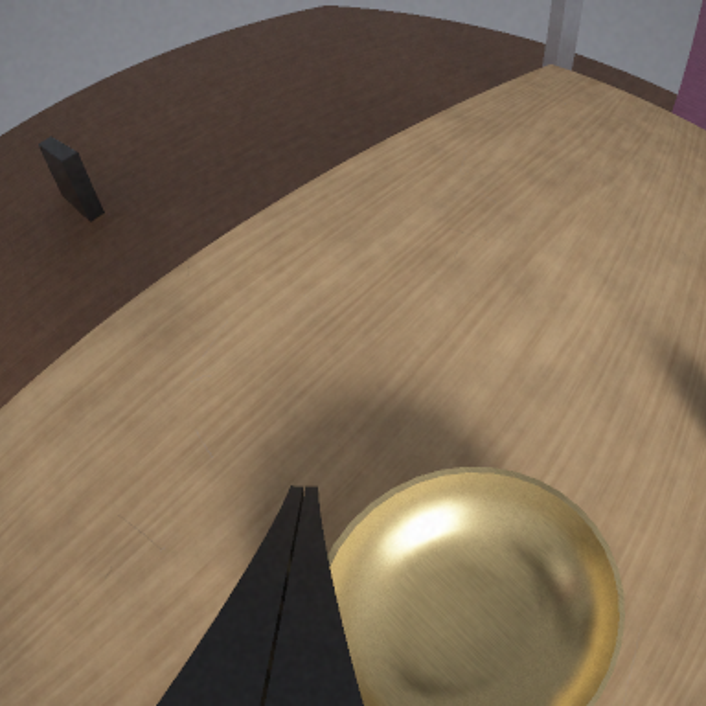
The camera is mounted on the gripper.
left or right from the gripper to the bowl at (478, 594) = right
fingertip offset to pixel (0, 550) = left by 20 cm, down by 9 cm, forward by 4 cm
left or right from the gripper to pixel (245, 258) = left
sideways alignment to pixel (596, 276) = right by 21 cm
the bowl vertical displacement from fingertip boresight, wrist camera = down by 7 cm
